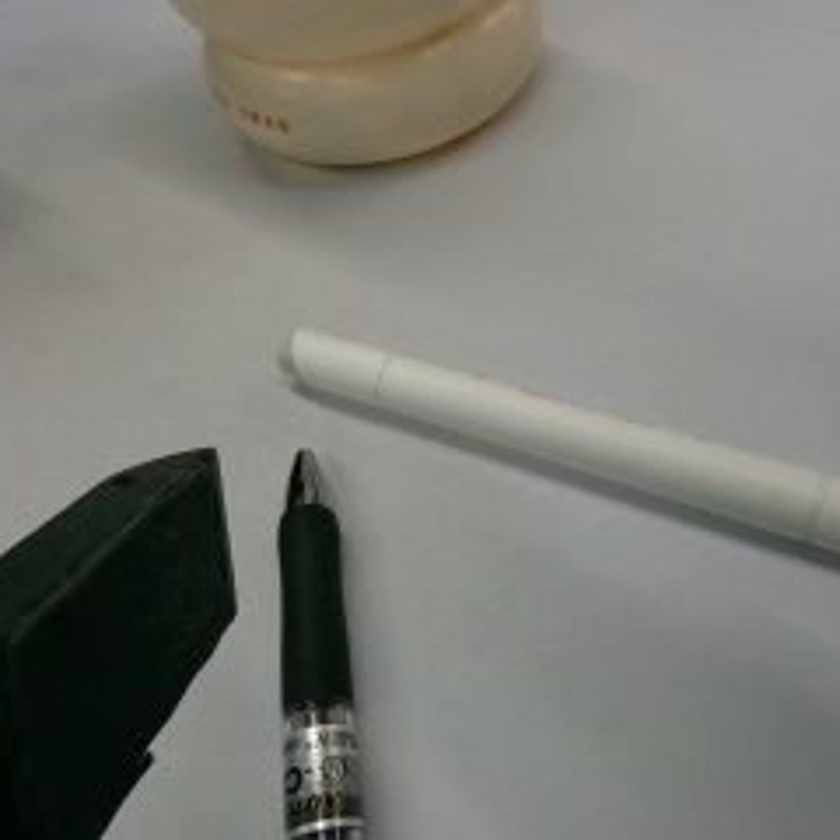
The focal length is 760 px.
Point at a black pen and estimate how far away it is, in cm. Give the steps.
Pixel: (313, 666)
Edges: (283, 647), (349, 645)
Apparent size = √((349 − 283)² + (647 − 645)²) = 66 px
Real size ≈ 1.1 cm
Depth = focal length × real size ÷ apparent size = 760 × 1.1 ÷ 66 = 12.7 cm
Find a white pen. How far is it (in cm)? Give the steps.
Pixel: (628, 453)
Edges: (619, 484), (638, 424)
Apparent size = √((638 − 619)² + (484 − 424)²) = 63 px
Real size ≈ 1.2 cm
Depth = focal length × real size ÷ apparent size = 760 × 1.2 ÷ 63 = 14.5 cm
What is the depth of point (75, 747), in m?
0.062
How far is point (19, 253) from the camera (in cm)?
22.0
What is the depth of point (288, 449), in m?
0.166
